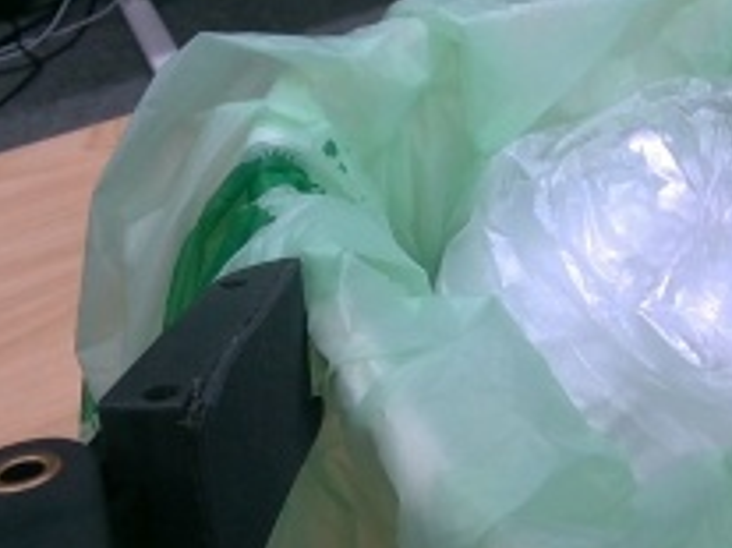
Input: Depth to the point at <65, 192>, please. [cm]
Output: 38.2cm.
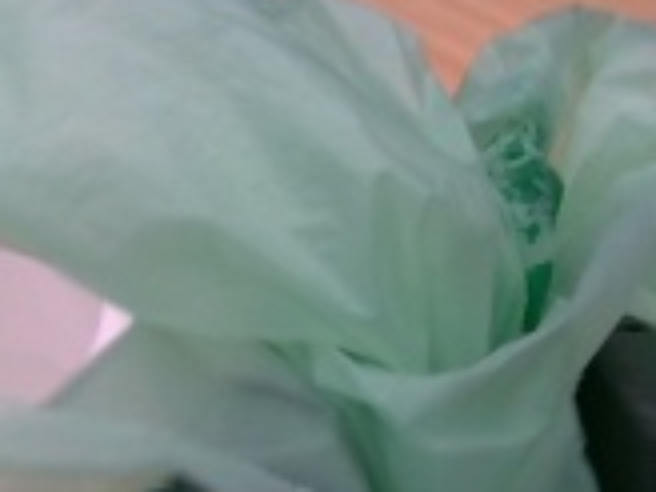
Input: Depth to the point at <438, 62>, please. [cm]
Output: 43.4cm.
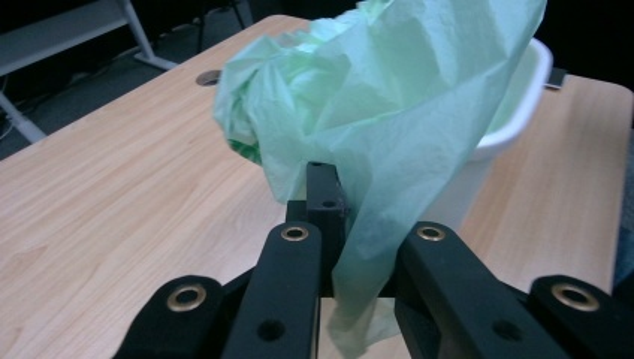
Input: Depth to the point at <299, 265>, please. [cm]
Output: 6.5cm.
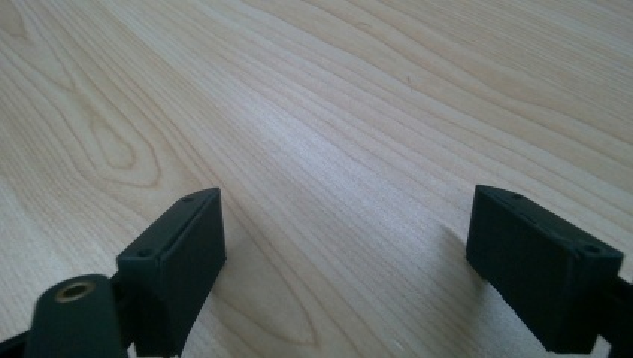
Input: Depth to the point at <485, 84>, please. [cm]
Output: 13.7cm.
